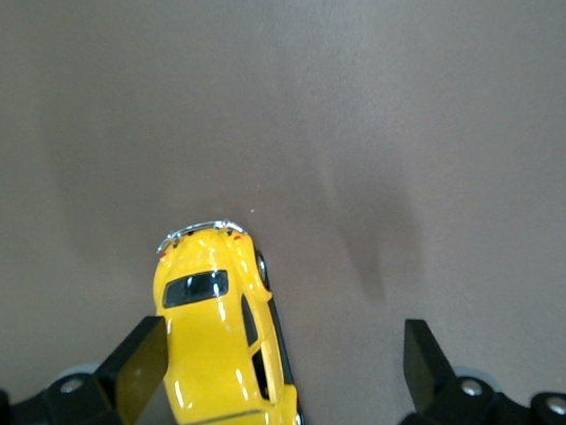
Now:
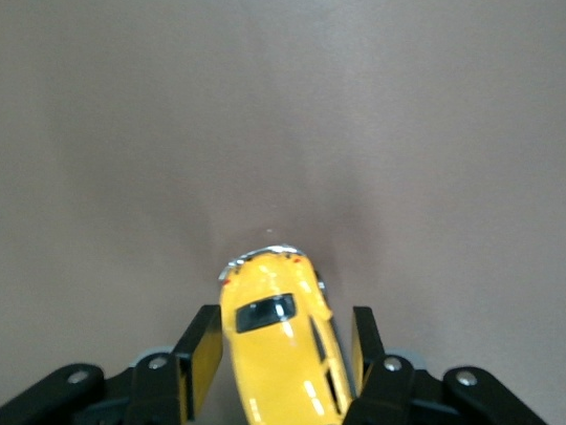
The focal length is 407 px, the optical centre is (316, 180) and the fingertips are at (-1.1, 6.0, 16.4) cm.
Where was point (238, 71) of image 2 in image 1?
[230, 44]
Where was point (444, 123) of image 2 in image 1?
[442, 109]
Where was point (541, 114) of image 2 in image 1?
[542, 107]
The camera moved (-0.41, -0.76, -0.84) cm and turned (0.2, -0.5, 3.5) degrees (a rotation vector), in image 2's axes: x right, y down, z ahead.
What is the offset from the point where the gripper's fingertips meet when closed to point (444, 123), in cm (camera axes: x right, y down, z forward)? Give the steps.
Same point in image 1: (442, 109)
Lens distortion: small
With the camera's turn undone = (442, 109) rotated by (-0.2, 0.5, -3.5) degrees = (441, 103)
Shift in y = 103 - 123 = -20 px
Pixels from centre = 103 - 180 = -77 px
Depth = (focal length * move down - pixels from centre * move ahead) / shift = (407 * (-0.76) - (-77) * (-0.84)) / (-20) = (-309.32 - 64.68) / (-20) = -374 / (-20) = 18.7 cm
Right of the camera = (x - centre x) * depth / focal length = (444 - 316) * 18.7 / 407 = 5.9 cm
Down from the camera = (y - centre y) * depth / focal length = (123 - 180) * 18.7 / 407 = -2.6 cm
Offset = (right, down, depth) - fingertips = (5.9, -2.6, 18.7) - (-1.1, 6.0, 16.4) = (7.0, -8.6, 2.3) cm
Between the fingers? no
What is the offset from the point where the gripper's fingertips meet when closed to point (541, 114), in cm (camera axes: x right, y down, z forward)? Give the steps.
Same point in image 1: (542, 107)
Lens distortion: small
With the camera's turn undone = (542, 107) rotated by (-0.2, 0.5, -3.5) degrees = (542, 94)
Shift in y = 94 - 114 = -20 px
Pixels from centre = 94 - 180 = -86 px
Depth = (focal length * move down - pixels from centre * move ahead) / shift = (407 * (-0.76) - (-86) * (-0.84)) / (-20) = (-309.32 - 72.24) / (-20) = -381.56 / (-20) = 19.1 cm
Right of the camera = (x - centre x) * depth / focal length = (541 - 316) * 19.1 / 407 = 10.6 cm
Down from the camera = (y - centre y) * depth / focal length = (114 - 180) * 19.1 / 407 = -3.1 cm
Offset = (right, down, depth) - fingertips = (10.6, -3.1, 19.1) - (-1.1, 6.0, 16.4) = (11.7, -9.1, 2.7) cm
Between the fingers? no
